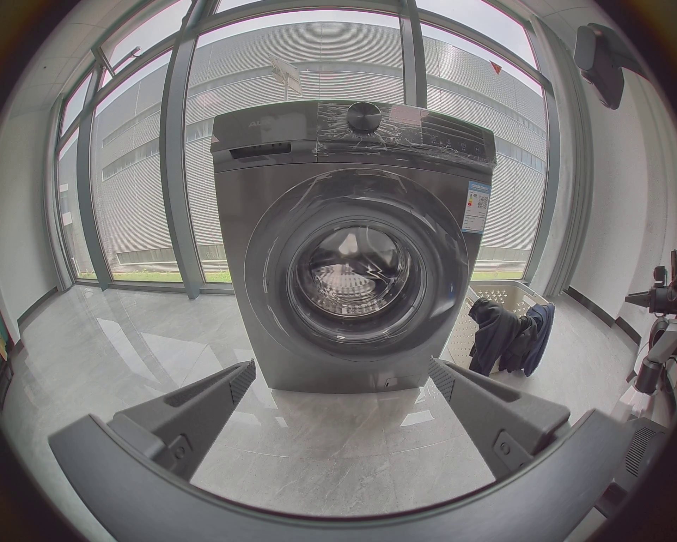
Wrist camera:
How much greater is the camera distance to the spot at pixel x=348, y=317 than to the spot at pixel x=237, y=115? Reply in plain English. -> The spot at pixel x=348, y=317 is more remote from the camera than the spot at pixel x=237, y=115 by 26.1cm.
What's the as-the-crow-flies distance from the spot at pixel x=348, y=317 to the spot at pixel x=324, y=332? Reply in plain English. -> The distance of the spot at pixel x=348, y=317 from the spot at pixel x=324, y=332 is about 8.6cm.
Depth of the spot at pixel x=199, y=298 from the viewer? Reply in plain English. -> The spot at pixel x=199, y=298 sits 114.1cm from the camera.
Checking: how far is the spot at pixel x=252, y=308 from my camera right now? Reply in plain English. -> As far as I can tell, the spot at pixel x=252, y=308 is 41.6cm from the camera.
